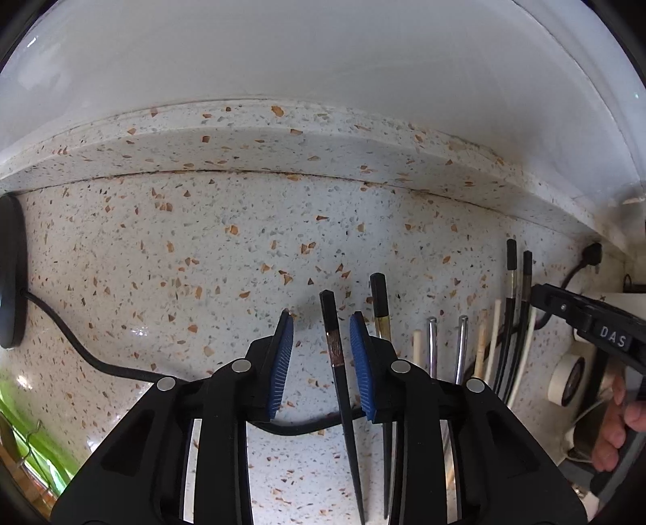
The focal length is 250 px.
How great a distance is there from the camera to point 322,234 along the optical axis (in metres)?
0.14

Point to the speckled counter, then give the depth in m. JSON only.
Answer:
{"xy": [201, 250], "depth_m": 0.128}

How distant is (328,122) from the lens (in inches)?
3.66

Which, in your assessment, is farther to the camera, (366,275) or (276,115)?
(366,275)

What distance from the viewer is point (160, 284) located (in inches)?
4.86

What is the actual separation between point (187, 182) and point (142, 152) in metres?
0.04

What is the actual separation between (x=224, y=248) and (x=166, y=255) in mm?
37

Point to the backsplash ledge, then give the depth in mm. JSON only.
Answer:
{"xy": [282, 137], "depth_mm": 97}

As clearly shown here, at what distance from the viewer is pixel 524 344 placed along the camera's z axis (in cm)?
15.4

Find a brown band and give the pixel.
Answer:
(337, 355)

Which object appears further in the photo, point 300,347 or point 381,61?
point 300,347

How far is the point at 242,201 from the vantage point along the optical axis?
13.2 centimetres

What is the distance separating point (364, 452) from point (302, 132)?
0.20m

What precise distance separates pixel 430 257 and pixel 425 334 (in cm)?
4.9

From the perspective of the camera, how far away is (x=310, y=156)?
0.11 m

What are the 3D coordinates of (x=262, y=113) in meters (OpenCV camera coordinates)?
(-0.023, -0.062, 0.089)

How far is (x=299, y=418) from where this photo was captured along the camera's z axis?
0.432 feet

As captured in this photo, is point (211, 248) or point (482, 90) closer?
point (482, 90)

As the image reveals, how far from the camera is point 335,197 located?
13.9 cm

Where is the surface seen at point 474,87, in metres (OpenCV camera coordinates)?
(0.059, -0.066, 0.062)
